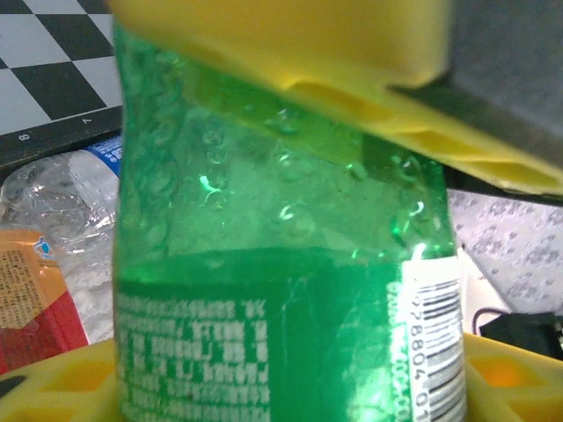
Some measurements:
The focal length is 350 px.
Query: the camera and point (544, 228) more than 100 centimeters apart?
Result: nope
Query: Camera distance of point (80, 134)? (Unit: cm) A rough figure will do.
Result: The z-distance from the camera to point (80, 134) is 22 centimeters.
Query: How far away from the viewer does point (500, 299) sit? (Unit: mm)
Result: The distance from the camera to point (500, 299) is 659 millimeters.
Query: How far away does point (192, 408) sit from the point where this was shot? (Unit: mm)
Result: The distance between the lens and point (192, 408) is 47 millimeters.
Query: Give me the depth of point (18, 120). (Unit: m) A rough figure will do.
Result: The range from the camera to point (18, 120) is 0.20 meters.
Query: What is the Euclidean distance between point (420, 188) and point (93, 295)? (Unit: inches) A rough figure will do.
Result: In the real scene, point (420, 188) and point (93, 295) are separated by 9 inches, point to point.
